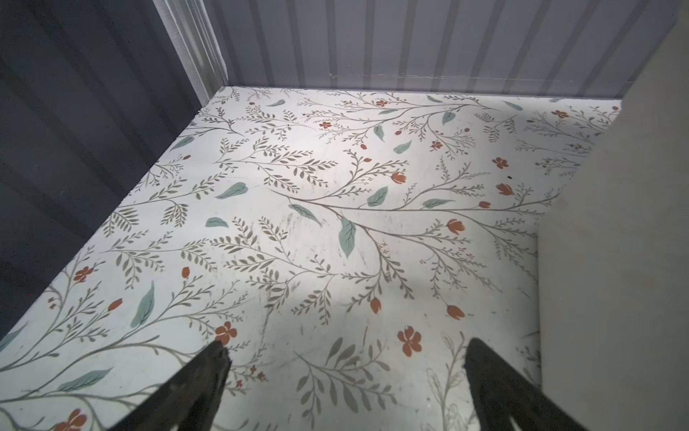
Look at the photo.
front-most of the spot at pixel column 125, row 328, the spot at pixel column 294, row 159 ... the spot at pixel column 125, row 328
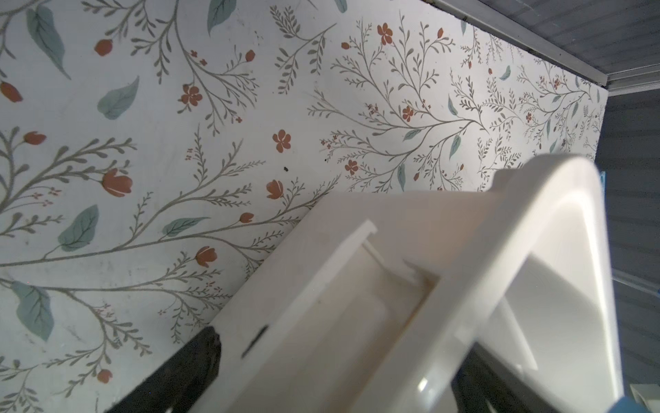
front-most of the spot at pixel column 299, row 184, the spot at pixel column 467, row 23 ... the spot at pixel column 299, row 184
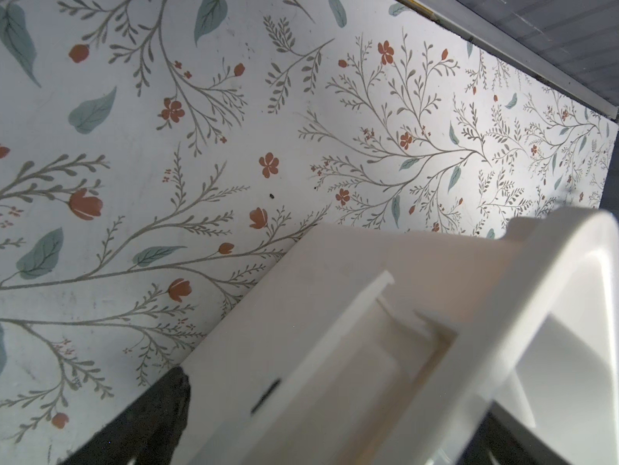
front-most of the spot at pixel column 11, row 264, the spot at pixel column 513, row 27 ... the spot at pixel column 11, row 264
